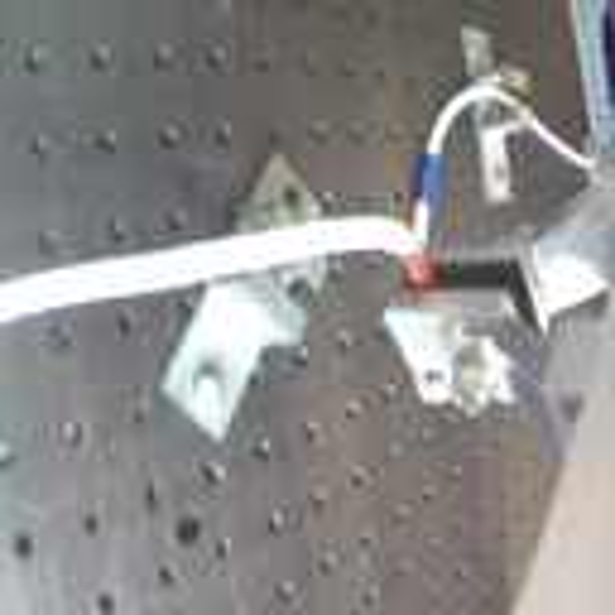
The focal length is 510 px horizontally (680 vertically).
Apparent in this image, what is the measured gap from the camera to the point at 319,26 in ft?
0.765

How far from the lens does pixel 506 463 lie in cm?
32.1

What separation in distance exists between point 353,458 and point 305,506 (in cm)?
3.1

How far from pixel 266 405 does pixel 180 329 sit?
45 millimetres

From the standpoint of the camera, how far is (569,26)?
1.400 ft

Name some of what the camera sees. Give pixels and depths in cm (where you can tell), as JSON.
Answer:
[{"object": "cable", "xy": [218, 261]}, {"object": "fixture", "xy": [242, 333], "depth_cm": 20.0}]

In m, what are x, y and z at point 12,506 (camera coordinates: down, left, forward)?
(0.049, 0.097, 0.148)

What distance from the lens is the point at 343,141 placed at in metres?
0.240

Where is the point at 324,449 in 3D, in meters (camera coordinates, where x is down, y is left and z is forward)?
(0.047, -0.009, 0.227)

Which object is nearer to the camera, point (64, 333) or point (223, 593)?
point (64, 333)

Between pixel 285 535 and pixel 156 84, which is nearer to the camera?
pixel 156 84

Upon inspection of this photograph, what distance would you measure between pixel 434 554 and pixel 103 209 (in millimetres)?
221

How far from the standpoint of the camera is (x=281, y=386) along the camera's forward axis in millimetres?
215

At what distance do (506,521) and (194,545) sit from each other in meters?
0.228

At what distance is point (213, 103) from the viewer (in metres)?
0.199

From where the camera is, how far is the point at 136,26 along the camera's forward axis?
0.179 m

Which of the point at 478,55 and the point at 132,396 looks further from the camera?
the point at 478,55

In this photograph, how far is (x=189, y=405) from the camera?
18.7cm
